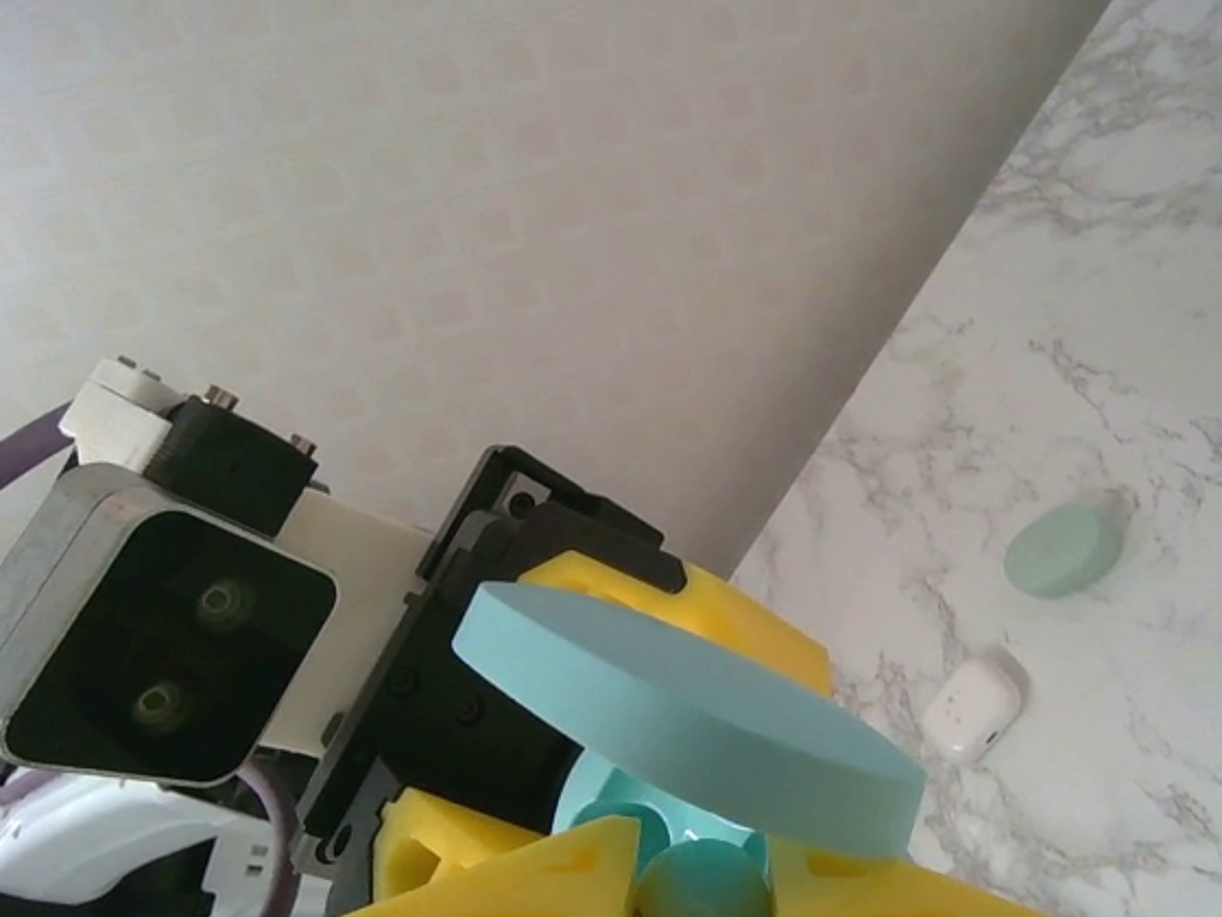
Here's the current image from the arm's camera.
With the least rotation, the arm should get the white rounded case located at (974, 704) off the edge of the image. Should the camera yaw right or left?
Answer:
Left.
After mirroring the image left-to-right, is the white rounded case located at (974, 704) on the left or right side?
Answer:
Left.
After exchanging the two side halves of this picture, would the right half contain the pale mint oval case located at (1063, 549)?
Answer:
No.
